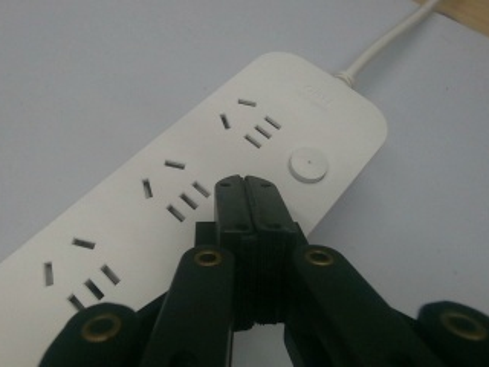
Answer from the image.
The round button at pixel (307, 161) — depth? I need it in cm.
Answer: Roughly 12.6cm
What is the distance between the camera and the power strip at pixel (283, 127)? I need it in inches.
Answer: Roughly 5.3in
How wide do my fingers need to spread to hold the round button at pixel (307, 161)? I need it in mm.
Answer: Roughly 15mm
